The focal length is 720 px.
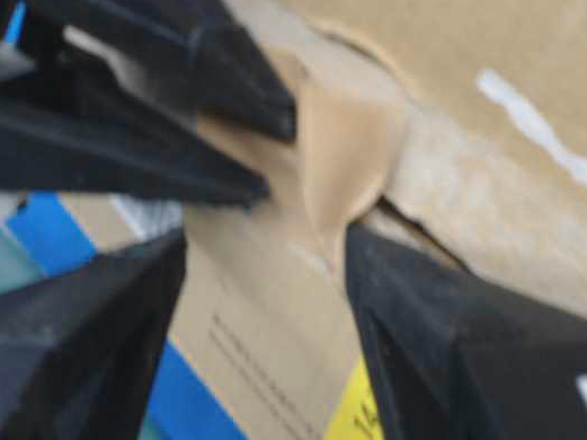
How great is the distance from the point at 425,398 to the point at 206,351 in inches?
4.97

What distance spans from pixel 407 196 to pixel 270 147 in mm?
39

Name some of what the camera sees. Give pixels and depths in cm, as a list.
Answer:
- tape (343, 160): 16.3 cm
- yellow sticker (359, 432): 18.3 cm

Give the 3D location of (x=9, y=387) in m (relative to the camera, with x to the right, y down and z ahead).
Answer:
(-0.027, 0.016, 0.068)

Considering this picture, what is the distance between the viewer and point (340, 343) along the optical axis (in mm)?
184

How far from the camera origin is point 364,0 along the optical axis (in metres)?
0.160

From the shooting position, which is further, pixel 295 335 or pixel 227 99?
pixel 295 335

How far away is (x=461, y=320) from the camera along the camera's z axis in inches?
3.48

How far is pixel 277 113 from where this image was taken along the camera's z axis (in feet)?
0.535

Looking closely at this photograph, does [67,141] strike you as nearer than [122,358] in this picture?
No

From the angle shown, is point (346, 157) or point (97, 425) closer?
point (97, 425)

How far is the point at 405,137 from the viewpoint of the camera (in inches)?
6.15

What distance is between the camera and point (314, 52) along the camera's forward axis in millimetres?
171

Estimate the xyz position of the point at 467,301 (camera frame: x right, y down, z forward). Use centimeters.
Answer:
(2.3, 1.1, 9.5)

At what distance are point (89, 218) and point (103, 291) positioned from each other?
7.81 inches

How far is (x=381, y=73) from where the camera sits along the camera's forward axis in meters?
0.159

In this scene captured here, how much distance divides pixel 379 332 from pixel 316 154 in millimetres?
49

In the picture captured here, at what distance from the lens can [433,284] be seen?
0.104 m
